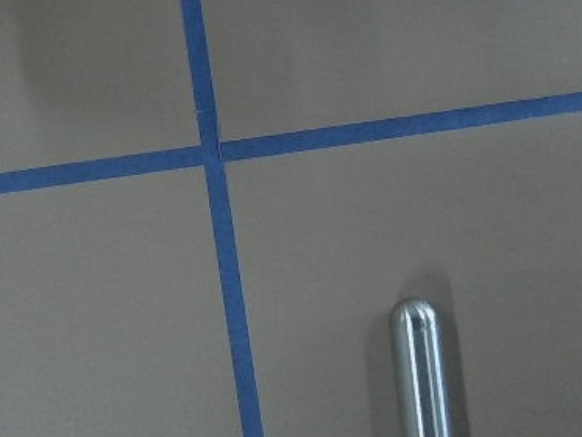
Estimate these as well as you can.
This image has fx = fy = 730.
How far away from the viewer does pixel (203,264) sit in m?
0.356 m.
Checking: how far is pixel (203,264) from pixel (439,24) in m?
0.165 m.
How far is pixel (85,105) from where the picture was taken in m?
0.348 m.
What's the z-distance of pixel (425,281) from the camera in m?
0.362 m.
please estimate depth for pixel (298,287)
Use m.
0.359 m.
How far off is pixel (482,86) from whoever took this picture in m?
0.355 m.
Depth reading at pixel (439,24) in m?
0.352 m.
